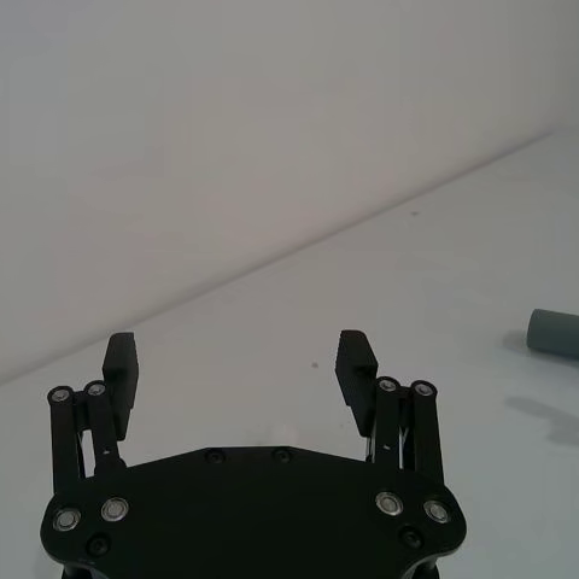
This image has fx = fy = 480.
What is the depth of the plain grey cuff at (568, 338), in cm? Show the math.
Real size ≈ 3.1 cm
Opposite edges: (565, 357), (572, 313)
Size in pixels = √((572 - 565)² + (357 - 313)²) = 45 px
Depth = focal length × real size / size in pixels = 480 × 3.1 / 45 = 33.1 cm
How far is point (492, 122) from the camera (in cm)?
64.4
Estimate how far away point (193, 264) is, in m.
0.521
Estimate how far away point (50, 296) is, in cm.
44.3
